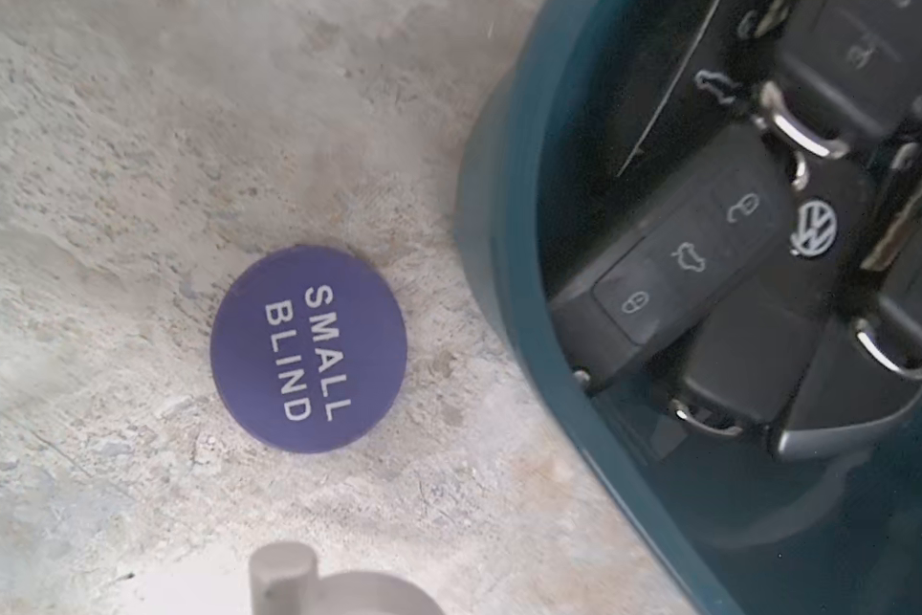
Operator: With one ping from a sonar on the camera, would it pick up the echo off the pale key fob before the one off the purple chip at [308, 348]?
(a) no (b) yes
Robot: b
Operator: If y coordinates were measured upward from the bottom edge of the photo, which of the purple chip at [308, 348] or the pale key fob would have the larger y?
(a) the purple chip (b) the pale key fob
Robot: a
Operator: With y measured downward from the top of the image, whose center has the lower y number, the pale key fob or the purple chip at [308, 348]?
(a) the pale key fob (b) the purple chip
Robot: b
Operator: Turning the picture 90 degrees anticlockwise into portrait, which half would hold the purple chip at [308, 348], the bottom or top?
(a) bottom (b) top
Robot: a
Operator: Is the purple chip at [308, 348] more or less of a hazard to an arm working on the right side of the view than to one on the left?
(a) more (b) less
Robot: b
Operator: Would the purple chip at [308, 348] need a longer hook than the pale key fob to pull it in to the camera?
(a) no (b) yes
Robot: b
